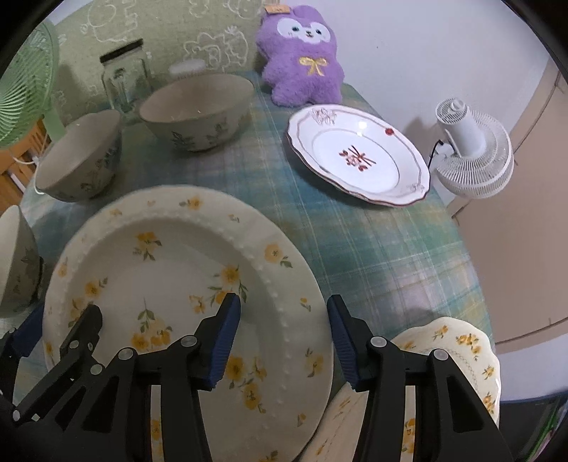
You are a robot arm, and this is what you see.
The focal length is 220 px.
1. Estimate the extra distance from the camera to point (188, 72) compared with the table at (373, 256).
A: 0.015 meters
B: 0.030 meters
B
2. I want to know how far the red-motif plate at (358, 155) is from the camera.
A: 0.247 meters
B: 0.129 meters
A
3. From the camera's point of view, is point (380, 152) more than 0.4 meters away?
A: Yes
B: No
B
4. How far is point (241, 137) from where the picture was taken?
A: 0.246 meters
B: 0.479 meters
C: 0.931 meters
A
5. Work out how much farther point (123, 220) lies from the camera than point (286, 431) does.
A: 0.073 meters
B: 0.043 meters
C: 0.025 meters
B
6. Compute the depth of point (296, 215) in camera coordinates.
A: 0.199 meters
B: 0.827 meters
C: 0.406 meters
A
